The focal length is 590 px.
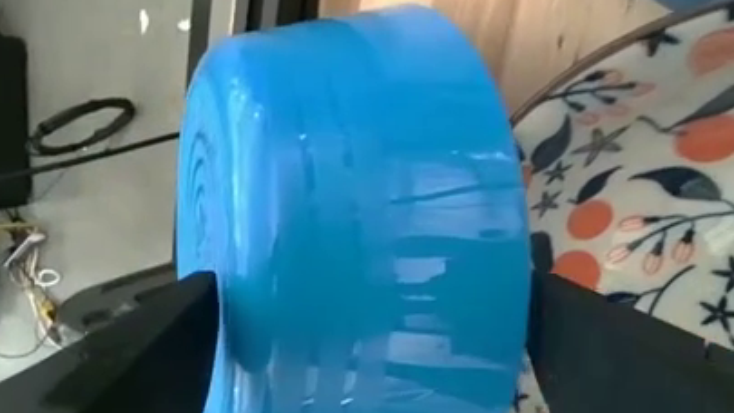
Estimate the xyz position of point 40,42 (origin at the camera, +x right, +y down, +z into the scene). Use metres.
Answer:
(-1.067, -0.537, 1.825)

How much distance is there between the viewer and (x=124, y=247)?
1750 millimetres

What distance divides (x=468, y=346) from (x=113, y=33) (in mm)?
1763

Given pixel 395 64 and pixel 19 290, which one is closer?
pixel 395 64

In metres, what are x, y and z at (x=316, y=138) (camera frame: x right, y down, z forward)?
(-0.008, -0.011, 0.093)

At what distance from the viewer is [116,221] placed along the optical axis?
1.747m

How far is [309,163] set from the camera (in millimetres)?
92

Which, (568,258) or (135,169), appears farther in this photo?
(135,169)

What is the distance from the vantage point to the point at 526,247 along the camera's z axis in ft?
0.311

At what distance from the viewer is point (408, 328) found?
0.309 feet

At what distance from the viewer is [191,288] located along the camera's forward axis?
0.094 metres

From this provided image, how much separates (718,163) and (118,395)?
4.62 inches

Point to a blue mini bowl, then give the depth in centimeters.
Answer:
(352, 240), 9.2 centimeters

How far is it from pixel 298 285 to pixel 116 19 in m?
1.737

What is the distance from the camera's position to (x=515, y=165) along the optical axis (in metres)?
0.095

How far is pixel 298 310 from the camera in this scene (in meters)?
0.092

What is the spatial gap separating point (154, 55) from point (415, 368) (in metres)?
1.602

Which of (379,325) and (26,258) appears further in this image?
(26,258)

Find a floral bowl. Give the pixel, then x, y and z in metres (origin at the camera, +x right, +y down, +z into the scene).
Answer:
(716,230), at (0.073, 0.005, 0.129)
